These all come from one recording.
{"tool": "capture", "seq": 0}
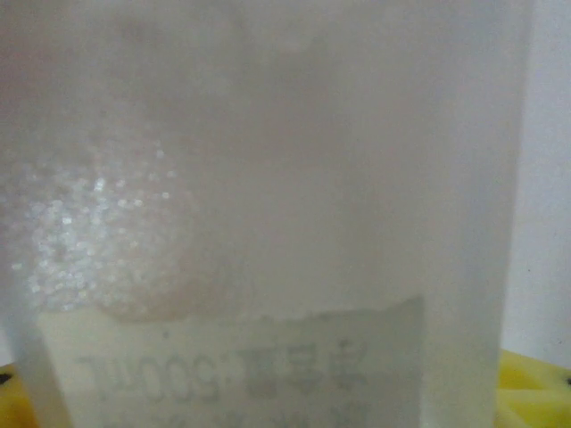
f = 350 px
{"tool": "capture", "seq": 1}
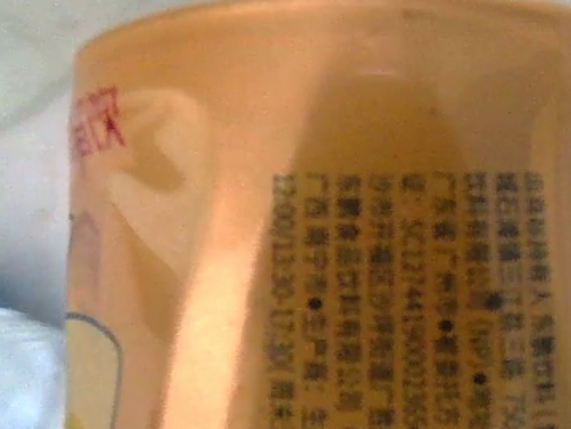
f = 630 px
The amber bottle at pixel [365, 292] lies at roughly 0.055 metres from the camera.
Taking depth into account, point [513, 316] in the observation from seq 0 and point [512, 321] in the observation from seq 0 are 0.002 metres apart.
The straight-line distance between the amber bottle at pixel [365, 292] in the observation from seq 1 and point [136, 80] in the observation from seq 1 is 0.031 metres.
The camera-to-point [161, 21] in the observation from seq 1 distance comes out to 0.064 metres.
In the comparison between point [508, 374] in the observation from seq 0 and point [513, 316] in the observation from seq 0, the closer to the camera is point [508, 374] in the observation from seq 0.
